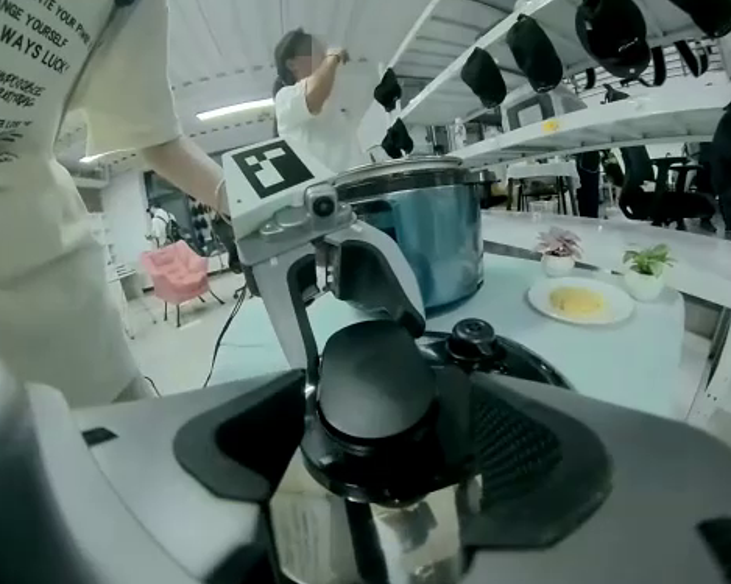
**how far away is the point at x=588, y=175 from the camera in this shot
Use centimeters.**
Somewhere near 149.7 cm.

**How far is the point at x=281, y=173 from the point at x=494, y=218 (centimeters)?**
About 140.8 cm apart.

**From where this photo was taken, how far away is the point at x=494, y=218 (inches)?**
Close to 49.1 in.

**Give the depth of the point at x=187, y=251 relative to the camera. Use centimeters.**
The point at x=187, y=251 sits about 270.3 cm away.

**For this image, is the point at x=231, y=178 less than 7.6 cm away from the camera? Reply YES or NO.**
NO

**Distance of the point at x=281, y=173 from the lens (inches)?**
Maybe 6.8 in.

